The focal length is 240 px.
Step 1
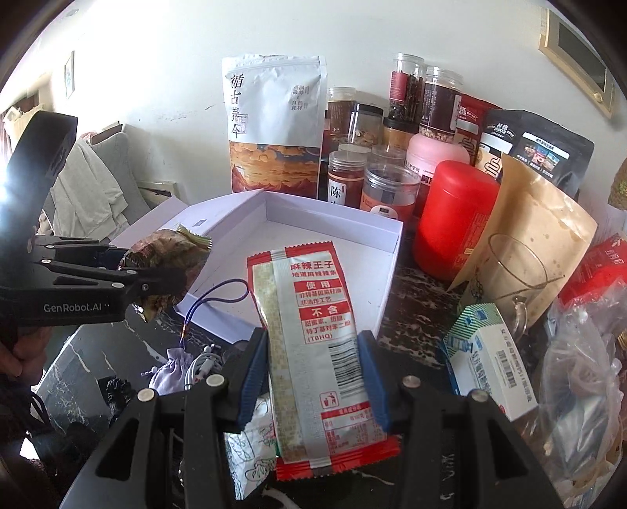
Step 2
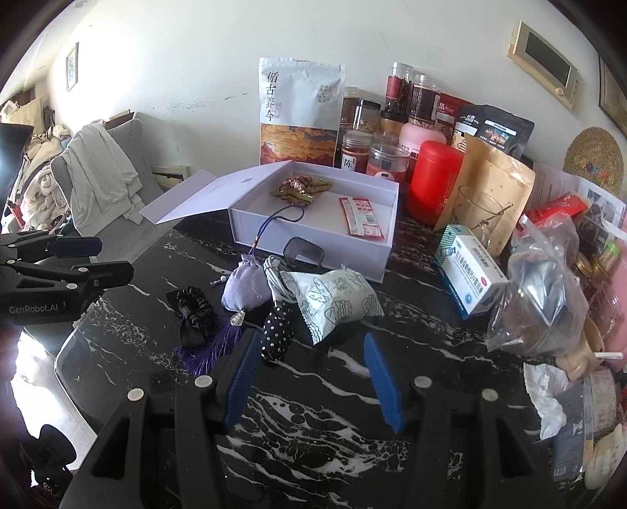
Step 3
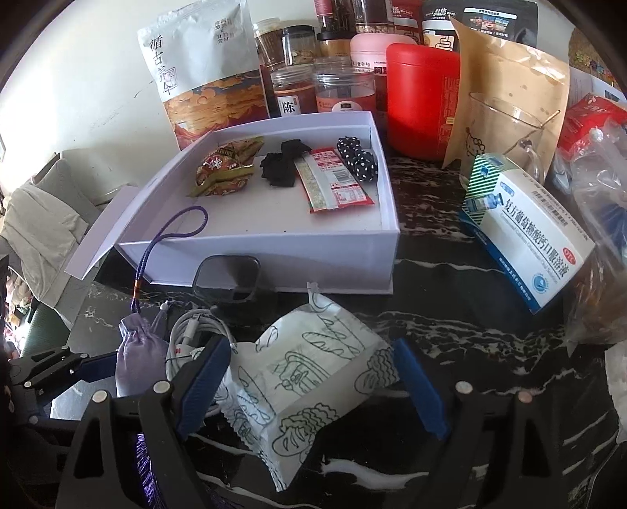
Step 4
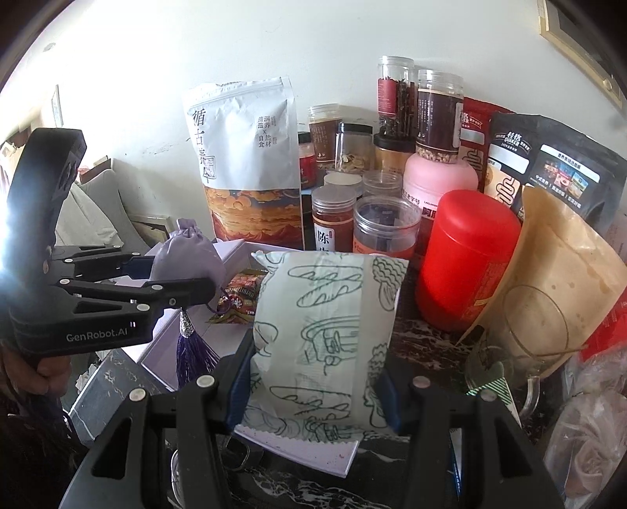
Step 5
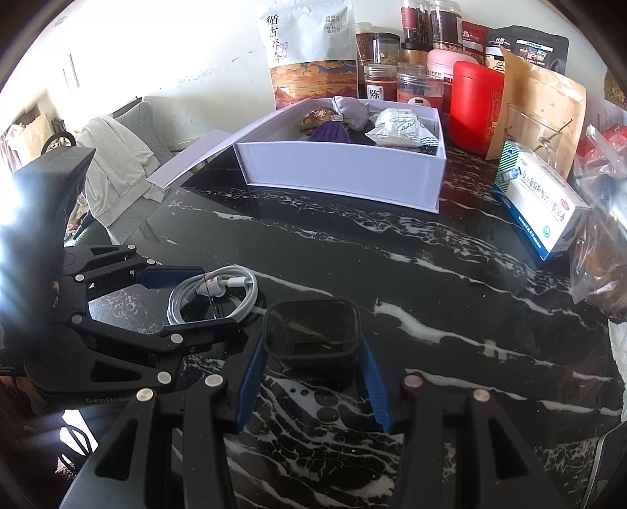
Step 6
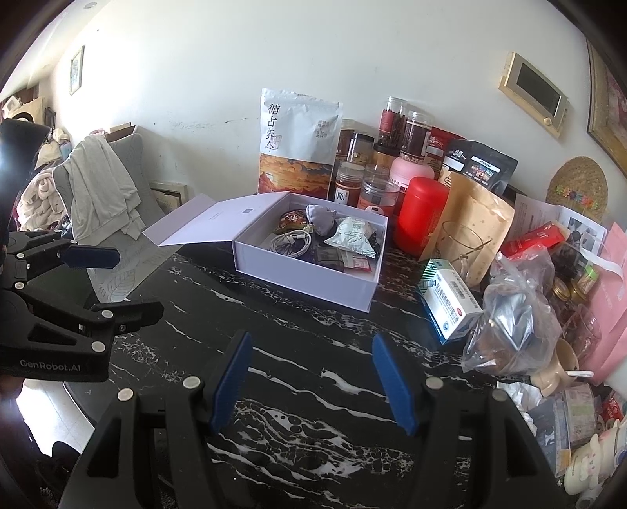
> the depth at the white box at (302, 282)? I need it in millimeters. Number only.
359
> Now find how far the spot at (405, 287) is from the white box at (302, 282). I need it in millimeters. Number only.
187
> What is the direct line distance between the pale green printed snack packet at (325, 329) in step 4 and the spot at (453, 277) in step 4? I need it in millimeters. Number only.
194
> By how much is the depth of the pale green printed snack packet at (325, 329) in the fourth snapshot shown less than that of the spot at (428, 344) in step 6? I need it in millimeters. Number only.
228
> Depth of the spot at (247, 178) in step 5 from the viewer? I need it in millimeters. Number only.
278
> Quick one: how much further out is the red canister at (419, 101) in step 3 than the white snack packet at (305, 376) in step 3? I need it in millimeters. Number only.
109
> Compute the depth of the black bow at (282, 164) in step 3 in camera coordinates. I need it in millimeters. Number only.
258
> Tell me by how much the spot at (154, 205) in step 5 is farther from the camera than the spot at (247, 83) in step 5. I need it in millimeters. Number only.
191
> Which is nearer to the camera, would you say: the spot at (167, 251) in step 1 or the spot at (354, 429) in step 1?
spot at (354, 429) in step 1
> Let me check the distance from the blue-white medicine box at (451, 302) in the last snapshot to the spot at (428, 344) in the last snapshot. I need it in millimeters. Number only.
71
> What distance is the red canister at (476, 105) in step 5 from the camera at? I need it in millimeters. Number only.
228
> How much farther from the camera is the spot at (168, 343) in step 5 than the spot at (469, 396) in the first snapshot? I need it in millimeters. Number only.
45
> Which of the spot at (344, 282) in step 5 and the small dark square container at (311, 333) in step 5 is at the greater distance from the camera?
spot at (344, 282) in step 5
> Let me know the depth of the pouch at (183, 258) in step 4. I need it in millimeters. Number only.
147
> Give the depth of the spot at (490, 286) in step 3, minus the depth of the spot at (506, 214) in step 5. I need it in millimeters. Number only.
-46
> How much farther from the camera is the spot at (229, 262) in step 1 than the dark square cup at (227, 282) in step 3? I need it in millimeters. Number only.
187
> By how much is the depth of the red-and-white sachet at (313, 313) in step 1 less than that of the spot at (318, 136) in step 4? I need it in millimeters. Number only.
242
